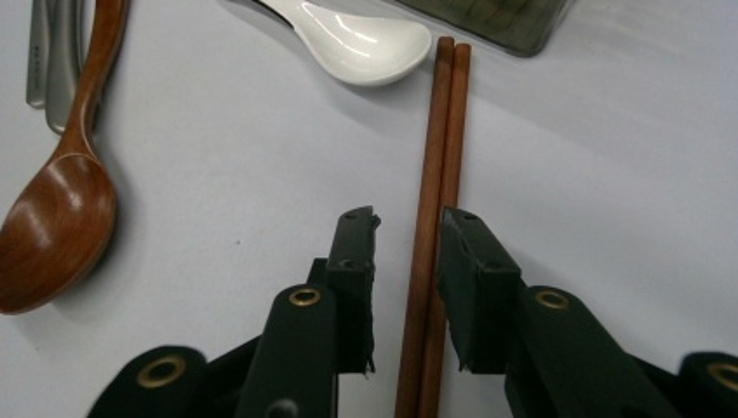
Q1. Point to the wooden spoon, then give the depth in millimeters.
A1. x=56, y=201, 144mm

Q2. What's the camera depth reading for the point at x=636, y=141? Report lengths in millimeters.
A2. 153mm

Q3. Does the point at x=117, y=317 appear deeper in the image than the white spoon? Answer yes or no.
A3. no

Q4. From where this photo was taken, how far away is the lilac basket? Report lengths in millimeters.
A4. not visible

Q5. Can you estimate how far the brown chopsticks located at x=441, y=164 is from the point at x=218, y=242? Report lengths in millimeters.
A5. 92mm

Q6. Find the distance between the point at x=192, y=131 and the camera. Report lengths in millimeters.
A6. 168mm

